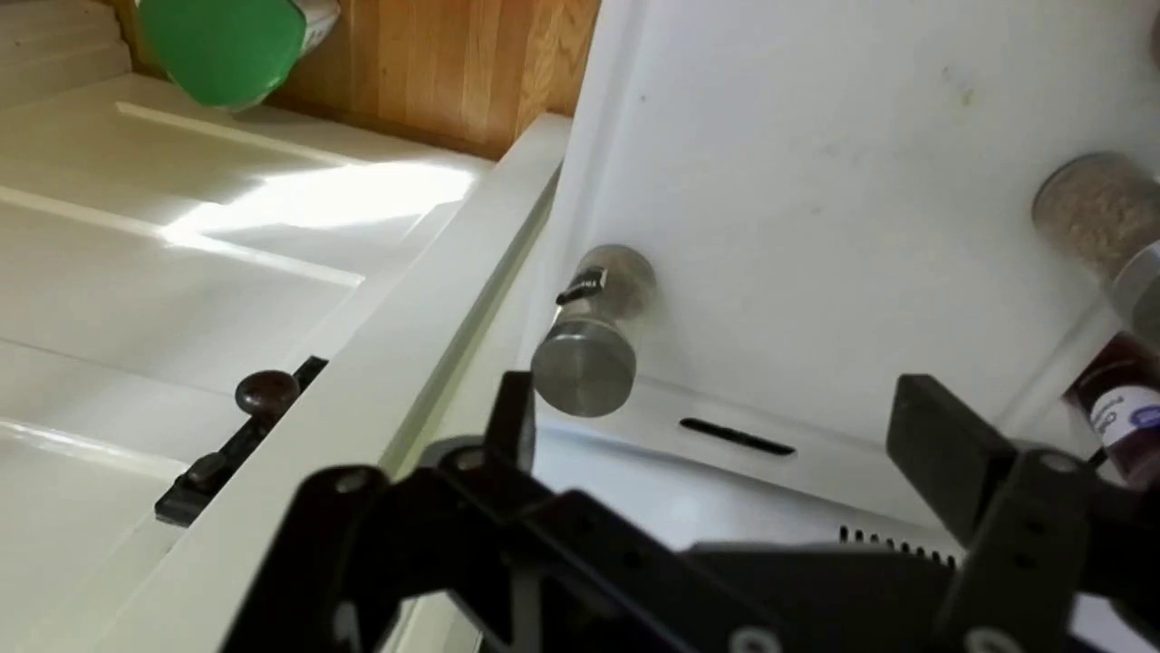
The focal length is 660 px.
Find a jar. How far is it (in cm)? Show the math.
Position in the image: (585, 352)
Endpoints: (556, 314), (635, 345)
Apparent size = √((635 − 556)² + (345 − 314)²) = 85 px
Physical size ≈ 3.8 cm
Distance = focal length × physical size ÷ apparent size = 660 × 3.8 ÷ 85 = 29.5 cm
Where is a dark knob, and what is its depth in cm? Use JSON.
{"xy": [267, 391], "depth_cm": 64.7}
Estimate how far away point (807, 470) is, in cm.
41.0
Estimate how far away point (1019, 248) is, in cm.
31.1
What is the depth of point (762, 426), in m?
0.40
